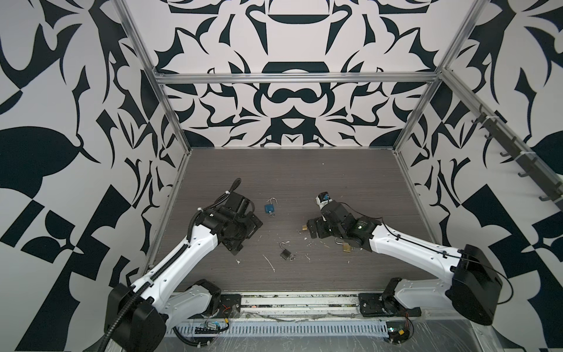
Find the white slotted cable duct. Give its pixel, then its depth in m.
(186, 330), 0.713 m
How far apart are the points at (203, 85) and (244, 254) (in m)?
0.748
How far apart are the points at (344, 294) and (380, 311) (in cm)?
12.2
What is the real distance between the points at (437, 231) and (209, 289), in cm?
95.2
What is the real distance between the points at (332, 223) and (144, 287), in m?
0.474
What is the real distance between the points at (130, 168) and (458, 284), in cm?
101.6
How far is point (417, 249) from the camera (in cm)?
49.4
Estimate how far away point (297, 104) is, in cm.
108.0
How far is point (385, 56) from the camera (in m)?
0.903
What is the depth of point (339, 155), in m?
1.239
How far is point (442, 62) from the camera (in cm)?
90.8
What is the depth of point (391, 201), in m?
1.037
